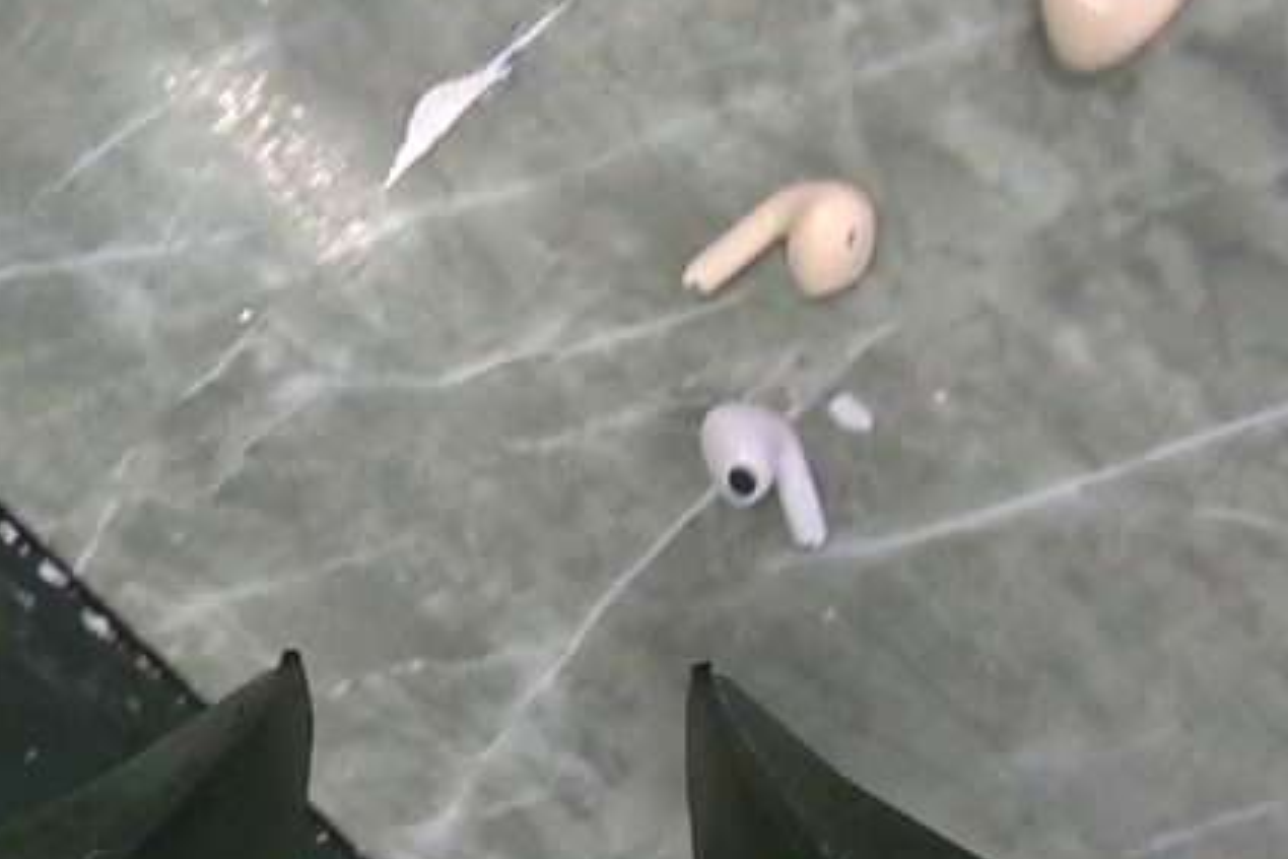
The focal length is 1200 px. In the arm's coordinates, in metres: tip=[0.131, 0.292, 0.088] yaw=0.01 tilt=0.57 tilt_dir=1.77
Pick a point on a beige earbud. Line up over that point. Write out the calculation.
Beige earbud: at (1103, 10)
Spot straight below the gripper: (562, 517)
Error right in the image ≈ 0.082 m
Error up in the image ≈ 0.085 m
Image right, in the arm's axes = (cos(yaw), sin(yaw)) = (cos(0.01), sin(0.01)) = (1.000, 0.010)
Image up, in the arm's axes = (-sin(yaw), cos(yaw)) = (-0.010, 1.000)
Move = error right × image right + error up × image up = 0.082 × (1.000, 0.010) + 0.085 × (-0.010, 1.000) = (0.081, 0.086) m
Target = tip + move = (0.131, 0.292) + (0.081, 0.086) = (0.212, 0.378) m
Distance to move = √(0.081² + 0.086²) = 0.118 m
Lined up before the move (within 0.02 m)? 0.118 ≥ 0.02, so no
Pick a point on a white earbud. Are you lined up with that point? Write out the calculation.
White earbud: at (750, 452)
Spot straight below the gripper: (562, 517)
Error right in the image ≈ 0.033 m
Error up in the image ≈ 0.017 m
Image right, in the arm's axes = (cos(yaw), sin(yaw)) = (cos(0.01), sin(0.01)) = (1.000, 0.010)
Image up, in the arm's axes = (-sin(yaw), cos(yaw)) = (-0.010, 1.000)
Move = error right × image right + error up × image up = 0.033 × (1.000, 0.010) + 0.017 × (-0.010, 1.000) = (0.033, 0.017) m
Target = tip + move = (0.131, 0.292) + (0.033, 0.017) = (0.164, 0.309) m
Distance to move = √(0.033² + 0.017²) = 0.037 m
Lined up (within 0.02 m)? 0.037 ≥ 0.02, so no
